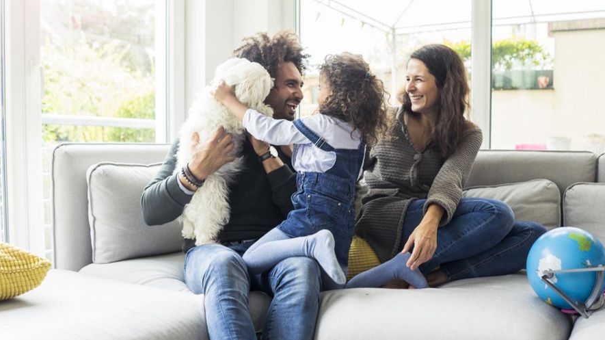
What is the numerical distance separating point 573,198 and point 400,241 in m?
0.67

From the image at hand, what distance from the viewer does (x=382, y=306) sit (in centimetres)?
160

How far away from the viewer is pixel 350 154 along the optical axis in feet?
6.22

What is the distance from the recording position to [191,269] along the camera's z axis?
71.2 inches

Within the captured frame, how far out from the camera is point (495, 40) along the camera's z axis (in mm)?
2938

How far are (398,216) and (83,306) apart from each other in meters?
1.03

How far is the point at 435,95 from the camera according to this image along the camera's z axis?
7.29ft

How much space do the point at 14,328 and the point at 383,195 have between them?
1.25 m

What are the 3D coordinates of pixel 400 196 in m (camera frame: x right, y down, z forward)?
(0.34, 0.09, 2.17)

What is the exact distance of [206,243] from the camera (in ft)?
6.30

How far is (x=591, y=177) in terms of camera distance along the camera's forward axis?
7.52 ft

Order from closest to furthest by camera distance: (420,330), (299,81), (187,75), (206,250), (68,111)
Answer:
1. (420,330)
2. (206,250)
3. (299,81)
4. (68,111)
5. (187,75)

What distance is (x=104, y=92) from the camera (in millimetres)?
2929

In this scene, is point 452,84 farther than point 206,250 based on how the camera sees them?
Yes

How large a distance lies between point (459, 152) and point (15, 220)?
1663 millimetres

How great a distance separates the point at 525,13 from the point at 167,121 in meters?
1.83

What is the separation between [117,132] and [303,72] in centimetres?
120

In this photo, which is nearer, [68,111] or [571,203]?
[571,203]

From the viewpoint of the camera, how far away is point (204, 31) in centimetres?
322

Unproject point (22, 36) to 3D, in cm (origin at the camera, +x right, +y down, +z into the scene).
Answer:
(-105, -50, 243)

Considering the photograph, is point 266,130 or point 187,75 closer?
point 266,130

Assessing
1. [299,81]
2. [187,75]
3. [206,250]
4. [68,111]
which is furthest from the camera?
[187,75]

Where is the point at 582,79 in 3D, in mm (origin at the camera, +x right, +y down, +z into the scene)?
(1242, -404, 2750)
